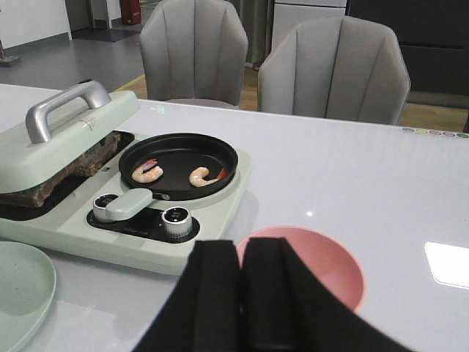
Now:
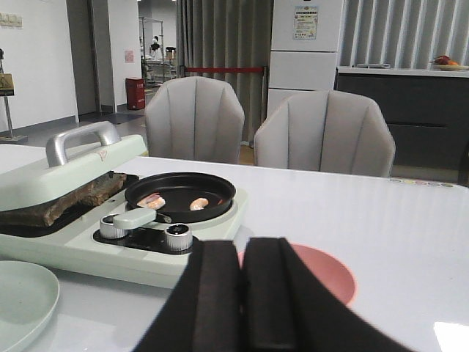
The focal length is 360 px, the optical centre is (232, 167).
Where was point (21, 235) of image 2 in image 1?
[11, 218]
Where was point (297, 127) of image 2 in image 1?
[305, 60]
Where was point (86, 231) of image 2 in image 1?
[80, 211]
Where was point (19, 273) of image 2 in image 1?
[14, 254]
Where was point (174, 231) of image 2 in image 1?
[172, 217]
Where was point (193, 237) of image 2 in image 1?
[192, 220]
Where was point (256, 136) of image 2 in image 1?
[260, 70]
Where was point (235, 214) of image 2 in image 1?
[238, 187]
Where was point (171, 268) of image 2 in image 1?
[171, 260]
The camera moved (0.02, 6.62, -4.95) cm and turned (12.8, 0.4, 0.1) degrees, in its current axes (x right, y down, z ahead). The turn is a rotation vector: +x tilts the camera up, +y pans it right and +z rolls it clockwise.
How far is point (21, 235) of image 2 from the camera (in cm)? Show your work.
Match in image 1: (11, 218)
Lens distortion: small
Without the rotation = (11, 218) rotated by (-12.8, -0.4, -0.1) degrees = (-6, 305)
Disparity in y = 305 − 235 = 70 px
Pixels from centre = 305 − 167 = 138 px
Depth = (focal length × move down − pixels from centre × move ahead) / disparity = (360 × 6.62 − 138 × (-4.95)) / 70 = (2383.2 − (-683.1)) / 70 = 3066.3 / 70 = 43.8 cm
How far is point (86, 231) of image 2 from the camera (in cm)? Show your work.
Match in image 1: (80, 211)
Lens distortion: small
Without the rotation = (80, 211) rotated by (-12.8, -0.4, -0.1) degrees = (69, 297)
Disparity in y = 297 − 231 = 66 px
Pixels from centre = 297 − 167 = 130 px
Depth = (focal length × move down − pixels from centre × move ahead) / disparity = (360 × 6.62 − 130 × (-4.95)) / 66 = (2383.2 − (-643.5)) / 66 = 3026.7 / 66 = 45.9 cm
